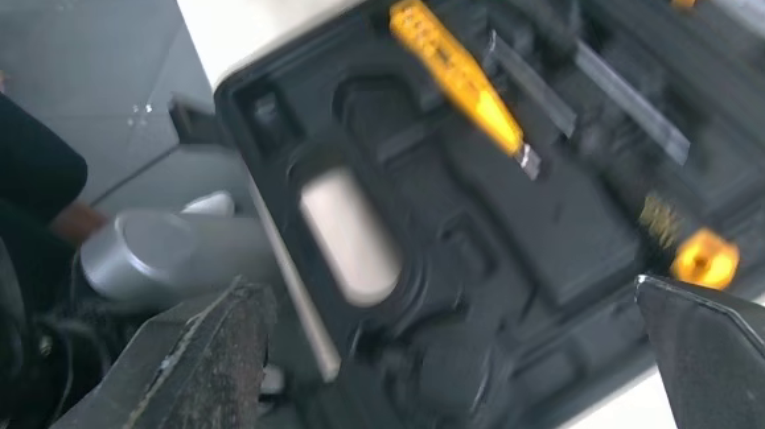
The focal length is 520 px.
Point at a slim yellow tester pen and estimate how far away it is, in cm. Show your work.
Location: (456, 69)
Opposite edges: (452, 102), (484, 74)
Size in the image = √((484 - 452)² + (102 - 74)²) = 43 px
Real size ≈ 2.0 cm
Depth = focal length × real size / size in the image = 520 × 2.0 / 43 = 24.2 cm
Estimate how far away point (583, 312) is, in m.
0.203
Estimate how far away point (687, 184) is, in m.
0.210
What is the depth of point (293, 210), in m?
0.233
